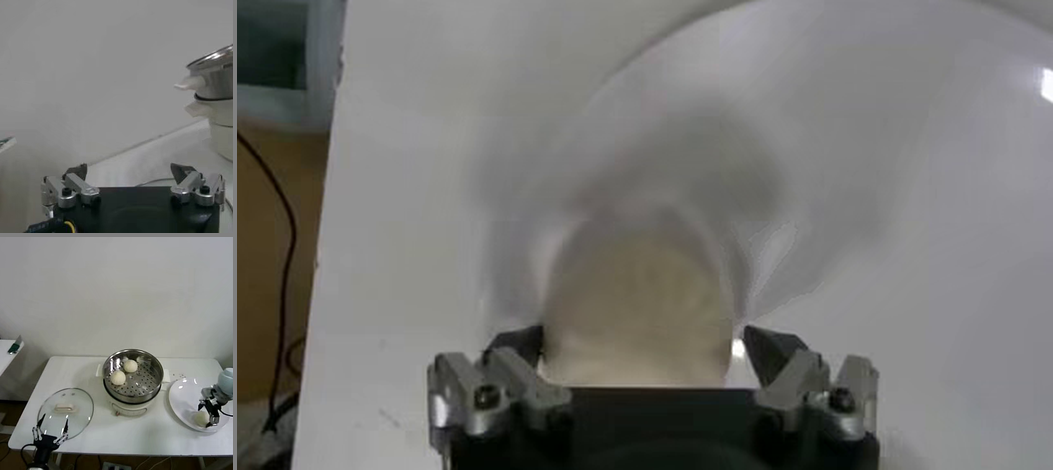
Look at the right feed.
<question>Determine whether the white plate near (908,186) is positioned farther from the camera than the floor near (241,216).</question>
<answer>No.</answer>
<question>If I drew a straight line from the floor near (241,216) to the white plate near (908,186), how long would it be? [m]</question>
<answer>1.138 metres or so.</answer>
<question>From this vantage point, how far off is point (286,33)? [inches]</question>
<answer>That's 28.4 inches.</answer>
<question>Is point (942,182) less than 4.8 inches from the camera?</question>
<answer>No.</answer>
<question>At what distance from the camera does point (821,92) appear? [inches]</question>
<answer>9.0 inches.</answer>
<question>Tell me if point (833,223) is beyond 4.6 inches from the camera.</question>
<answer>Yes.</answer>
